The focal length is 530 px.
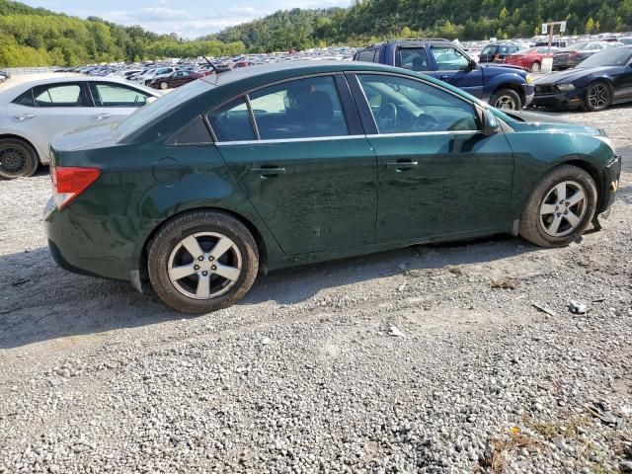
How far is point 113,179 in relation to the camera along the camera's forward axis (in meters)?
3.39

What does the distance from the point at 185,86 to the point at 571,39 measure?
65869 millimetres

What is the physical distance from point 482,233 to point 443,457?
2403 millimetres

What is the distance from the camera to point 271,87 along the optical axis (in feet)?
12.4

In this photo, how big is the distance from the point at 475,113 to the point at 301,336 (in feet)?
7.39

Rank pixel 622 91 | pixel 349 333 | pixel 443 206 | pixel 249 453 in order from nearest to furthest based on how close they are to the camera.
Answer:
pixel 249 453 → pixel 349 333 → pixel 443 206 → pixel 622 91

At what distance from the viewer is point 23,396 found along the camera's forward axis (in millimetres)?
2922

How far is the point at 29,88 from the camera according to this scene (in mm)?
8281

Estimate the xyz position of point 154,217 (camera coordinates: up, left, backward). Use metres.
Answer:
(0.13, 1.05, -3.46)

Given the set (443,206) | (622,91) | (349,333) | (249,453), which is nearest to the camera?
(249,453)

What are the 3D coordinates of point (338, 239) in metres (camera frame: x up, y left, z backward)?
(-0.02, -0.16, -3.94)

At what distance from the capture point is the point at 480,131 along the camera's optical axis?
4.16 meters

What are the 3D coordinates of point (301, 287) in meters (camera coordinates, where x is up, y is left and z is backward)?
(-0.39, 0.11, -4.12)

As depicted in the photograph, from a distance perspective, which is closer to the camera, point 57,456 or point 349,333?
point 57,456

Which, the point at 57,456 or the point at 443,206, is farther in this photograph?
the point at 443,206

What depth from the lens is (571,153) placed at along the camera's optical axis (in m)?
4.42

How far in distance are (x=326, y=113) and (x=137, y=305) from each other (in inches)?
78.1

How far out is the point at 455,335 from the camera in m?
3.35

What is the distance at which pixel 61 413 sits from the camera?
278cm

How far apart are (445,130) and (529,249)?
1.35 metres

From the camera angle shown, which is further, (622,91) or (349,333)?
(622,91)

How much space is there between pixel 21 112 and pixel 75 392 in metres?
6.74

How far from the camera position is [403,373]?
2975 millimetres
